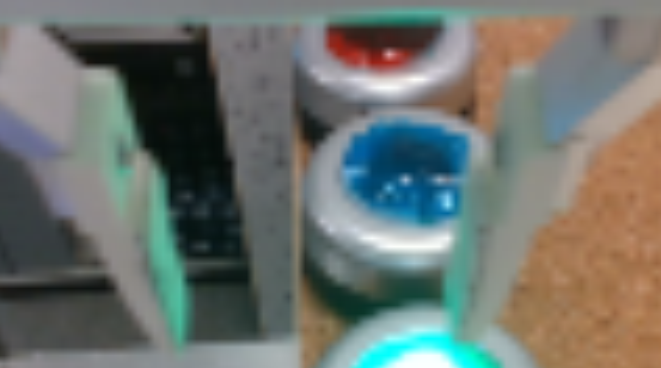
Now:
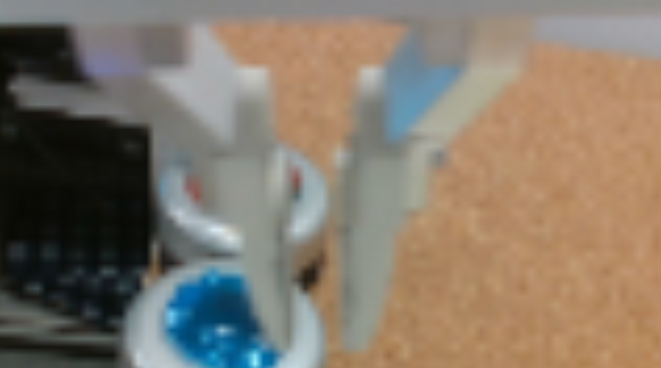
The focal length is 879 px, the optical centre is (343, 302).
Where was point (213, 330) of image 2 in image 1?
[396, 179]
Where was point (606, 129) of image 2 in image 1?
out of view
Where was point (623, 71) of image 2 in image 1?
out of view
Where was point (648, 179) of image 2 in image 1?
out of view
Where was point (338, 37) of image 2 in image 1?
out of view
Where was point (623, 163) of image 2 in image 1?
out of view
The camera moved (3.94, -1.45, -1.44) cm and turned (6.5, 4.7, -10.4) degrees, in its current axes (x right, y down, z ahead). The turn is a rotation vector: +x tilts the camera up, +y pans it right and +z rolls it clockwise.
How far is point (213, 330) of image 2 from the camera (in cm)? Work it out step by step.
Same point in image 1: (396, 179)
Lens distortion: small
Without the rotation = (396, 179) rotated by (-6.5, -4.7, 10.4) degrees = (336, 284)
Shift in x = 336 − 213 = 123 px
Pixels from centre = 336 − 343 = -7 px
Depth = (focal length × move right − pixels from centre × move ahead) ÷ shift = (879 × 3.94 − (-7) × (-1.44)) ÷ 123 = (3463.26 − 10.08) ÷ 123 = 3453.18 ÷ 123 = 28.1 cm
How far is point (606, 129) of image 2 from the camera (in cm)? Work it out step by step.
Same point in image 1: out of view, so can't triangulate
Estimated depth ≈ 47.3 cm
